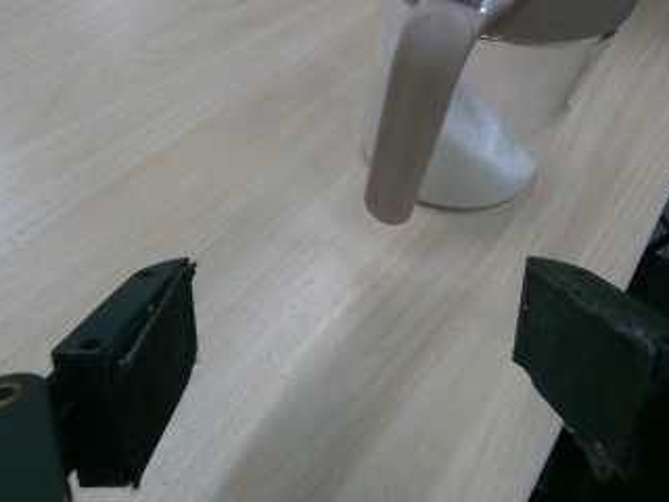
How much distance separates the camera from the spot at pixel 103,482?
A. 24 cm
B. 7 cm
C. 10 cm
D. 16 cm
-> B
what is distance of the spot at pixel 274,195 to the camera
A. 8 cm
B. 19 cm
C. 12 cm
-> B
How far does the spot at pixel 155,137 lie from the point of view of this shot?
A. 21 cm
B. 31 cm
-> A
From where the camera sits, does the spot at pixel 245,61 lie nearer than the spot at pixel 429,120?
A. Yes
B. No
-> B
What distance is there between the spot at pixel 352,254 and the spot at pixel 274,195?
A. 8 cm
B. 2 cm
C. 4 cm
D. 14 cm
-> C
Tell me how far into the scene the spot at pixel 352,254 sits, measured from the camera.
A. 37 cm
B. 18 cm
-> B
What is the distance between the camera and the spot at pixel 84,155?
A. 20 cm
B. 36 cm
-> A
